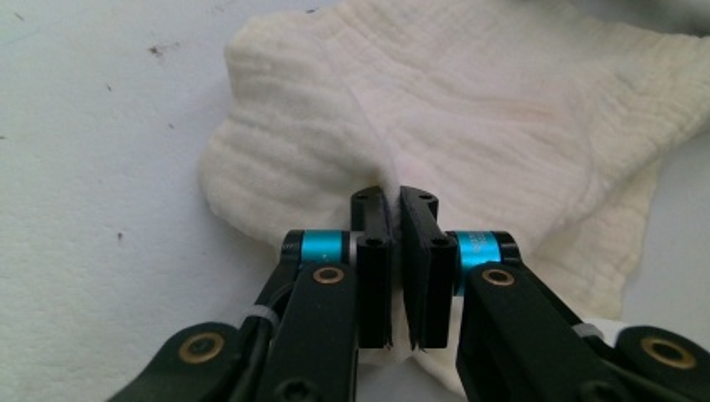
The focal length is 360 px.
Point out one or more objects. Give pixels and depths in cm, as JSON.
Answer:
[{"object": "fabric", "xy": [394, 196], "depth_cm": 10.7}]

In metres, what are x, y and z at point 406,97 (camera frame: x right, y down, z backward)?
(0.023, -0.048, -0.168)

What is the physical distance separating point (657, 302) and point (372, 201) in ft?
0.429

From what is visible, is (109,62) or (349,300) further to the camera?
(109,62)

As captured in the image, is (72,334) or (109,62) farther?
(109,62)

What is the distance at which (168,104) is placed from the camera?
14.7 centimetres

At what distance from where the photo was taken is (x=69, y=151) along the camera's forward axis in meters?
0.130

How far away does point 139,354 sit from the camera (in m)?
0.103

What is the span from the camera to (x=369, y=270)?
0.078 meters

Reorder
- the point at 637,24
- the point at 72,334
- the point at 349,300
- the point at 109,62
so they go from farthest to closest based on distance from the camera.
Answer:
the point at 637,24 > the point at 109,62 > the point at 72,334 > the point at 349,300

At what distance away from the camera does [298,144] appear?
0.385ft

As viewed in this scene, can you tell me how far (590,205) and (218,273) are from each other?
5.82 inches

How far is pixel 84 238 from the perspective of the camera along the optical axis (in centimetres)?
11.6

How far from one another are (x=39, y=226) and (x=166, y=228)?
3.8 cm

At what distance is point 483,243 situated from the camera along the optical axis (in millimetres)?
83

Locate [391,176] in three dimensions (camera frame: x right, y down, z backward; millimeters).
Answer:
(11, -7, -111)

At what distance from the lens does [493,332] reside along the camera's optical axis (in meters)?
0.060

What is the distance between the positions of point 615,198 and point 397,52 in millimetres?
123
